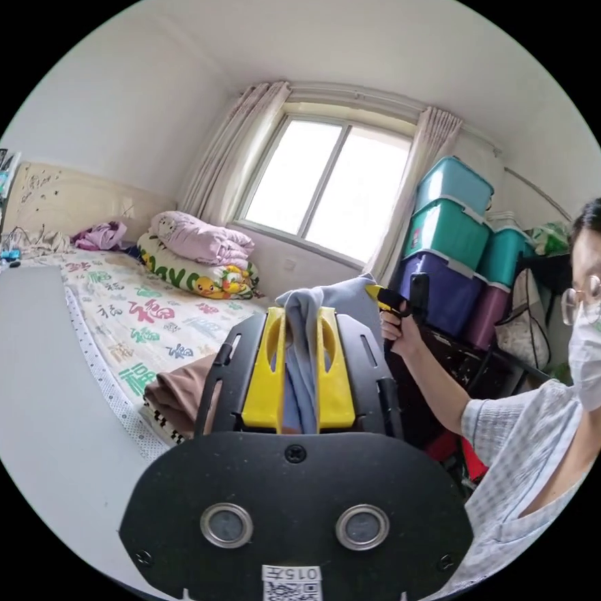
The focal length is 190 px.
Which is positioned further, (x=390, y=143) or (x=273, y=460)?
(x=390, y=143)

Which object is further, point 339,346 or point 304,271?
point 304,271

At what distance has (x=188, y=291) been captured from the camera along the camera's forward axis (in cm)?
102.7

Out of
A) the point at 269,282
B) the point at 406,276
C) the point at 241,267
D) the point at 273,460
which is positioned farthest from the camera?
the point at 269,282

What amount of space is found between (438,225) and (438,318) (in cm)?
43.7

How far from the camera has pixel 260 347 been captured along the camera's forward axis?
0.089m

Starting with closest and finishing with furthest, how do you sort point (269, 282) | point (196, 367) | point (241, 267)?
point (196, 367)
point (241, 267)
point (269, 282)

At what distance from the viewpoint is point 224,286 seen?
3.623ft

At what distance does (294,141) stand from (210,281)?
65.54 inches

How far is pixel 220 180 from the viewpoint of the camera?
147.8cm

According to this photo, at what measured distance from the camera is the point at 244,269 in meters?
1.301

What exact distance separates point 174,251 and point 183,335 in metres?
0.770

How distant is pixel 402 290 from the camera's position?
0.997 m

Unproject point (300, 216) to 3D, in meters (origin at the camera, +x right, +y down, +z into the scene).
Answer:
(-0.001, -0.753, 1.630)

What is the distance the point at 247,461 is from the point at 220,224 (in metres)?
1.799

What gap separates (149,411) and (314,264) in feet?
4.416

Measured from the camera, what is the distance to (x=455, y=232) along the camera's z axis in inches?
27.09

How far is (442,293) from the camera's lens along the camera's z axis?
74.5cm

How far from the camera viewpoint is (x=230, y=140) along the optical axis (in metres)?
1.406

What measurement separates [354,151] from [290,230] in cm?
97.6

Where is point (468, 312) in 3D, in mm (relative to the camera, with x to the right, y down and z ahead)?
(825, 57, 720)

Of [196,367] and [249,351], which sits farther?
[196,367]

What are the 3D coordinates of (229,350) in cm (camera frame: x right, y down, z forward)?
(-3.4, 2.4, 8.6)
